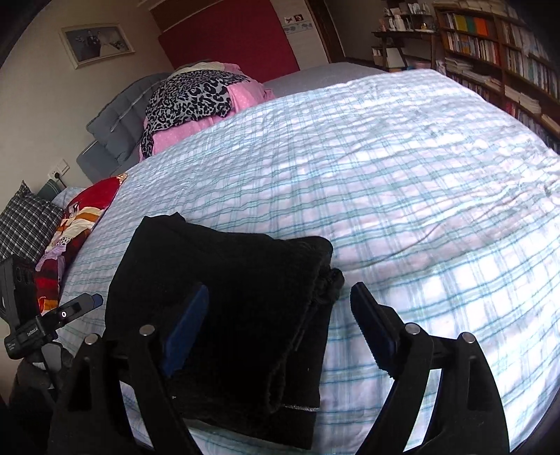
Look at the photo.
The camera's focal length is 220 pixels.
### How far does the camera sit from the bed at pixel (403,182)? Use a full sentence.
Relative to the camera, the bed at pixel (403,182) sits at a depth of 23.9 cm.

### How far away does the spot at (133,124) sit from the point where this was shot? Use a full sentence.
The distance between the lens and the spot at (133,124) is 123.5 cm.

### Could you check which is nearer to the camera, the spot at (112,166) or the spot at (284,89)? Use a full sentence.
Weighing the spot at (112,166) against the spot at (284,89) for camera distance, the nearer is the spot at (112,166).

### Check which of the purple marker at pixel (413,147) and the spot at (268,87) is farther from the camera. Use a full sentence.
I can't tell, because I don't see any purple marker.

